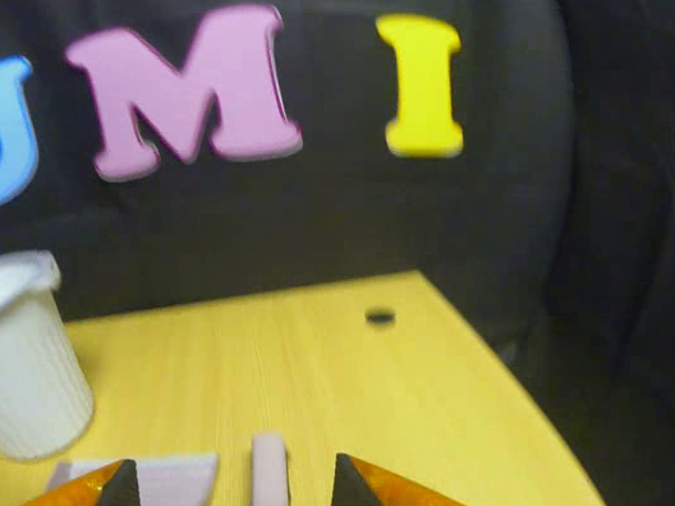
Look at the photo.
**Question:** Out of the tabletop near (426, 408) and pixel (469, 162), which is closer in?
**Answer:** It looks like the tabletop near (426, 408) is nearer.

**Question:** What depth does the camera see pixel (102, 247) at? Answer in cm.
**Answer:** Estimated at 43.9 centimeters.

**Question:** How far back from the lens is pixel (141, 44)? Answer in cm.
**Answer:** The depth is 34.9 centimeters.

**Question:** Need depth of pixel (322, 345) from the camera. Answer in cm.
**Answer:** I'd say 43.3 centimeters.

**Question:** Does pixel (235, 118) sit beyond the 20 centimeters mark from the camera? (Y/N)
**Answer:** Y

